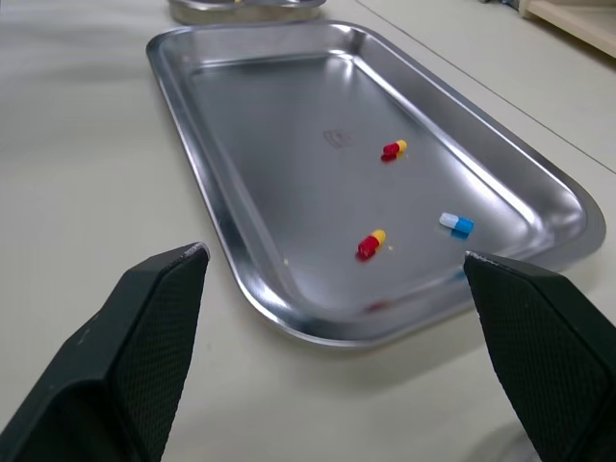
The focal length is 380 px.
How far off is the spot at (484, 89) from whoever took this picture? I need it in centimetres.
35.0 cm.

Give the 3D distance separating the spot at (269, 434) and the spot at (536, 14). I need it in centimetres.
60.4 cm.

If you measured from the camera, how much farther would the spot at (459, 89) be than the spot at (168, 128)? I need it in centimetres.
8.9 cm.

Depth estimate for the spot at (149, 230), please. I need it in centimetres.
19.3 cm.

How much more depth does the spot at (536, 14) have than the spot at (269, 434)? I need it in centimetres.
35.7 cm.

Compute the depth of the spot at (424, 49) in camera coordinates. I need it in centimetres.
39.9 cm.

